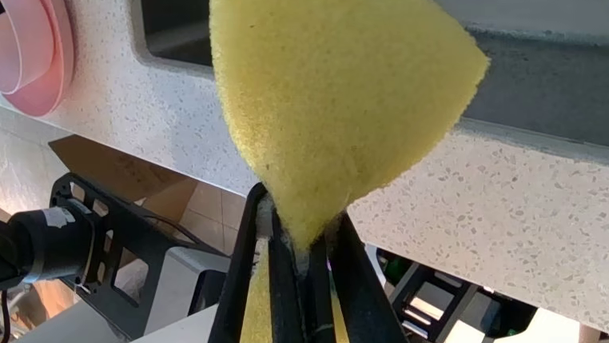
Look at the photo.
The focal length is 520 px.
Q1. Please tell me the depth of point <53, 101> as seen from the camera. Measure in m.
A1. Approximately 0.535 meters

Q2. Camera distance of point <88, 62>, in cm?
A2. Approximately 51.1 centimeters

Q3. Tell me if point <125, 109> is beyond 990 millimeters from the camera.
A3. No

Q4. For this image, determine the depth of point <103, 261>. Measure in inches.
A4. Approximately 24.6 inches

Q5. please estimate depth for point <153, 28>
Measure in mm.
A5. Approximately 475 millimeters

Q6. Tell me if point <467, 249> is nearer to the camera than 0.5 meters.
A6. Yes

